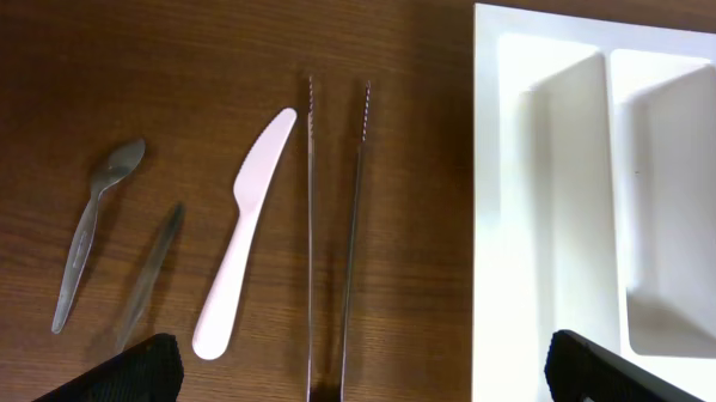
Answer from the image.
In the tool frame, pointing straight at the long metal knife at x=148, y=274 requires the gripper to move down.
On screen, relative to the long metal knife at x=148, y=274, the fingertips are lower.
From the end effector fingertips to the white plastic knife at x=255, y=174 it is 19.3cm.
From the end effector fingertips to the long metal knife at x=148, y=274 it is 20.4cm.
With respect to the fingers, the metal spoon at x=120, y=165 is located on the left.
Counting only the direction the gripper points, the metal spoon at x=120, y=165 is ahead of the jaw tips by 17.3cm.
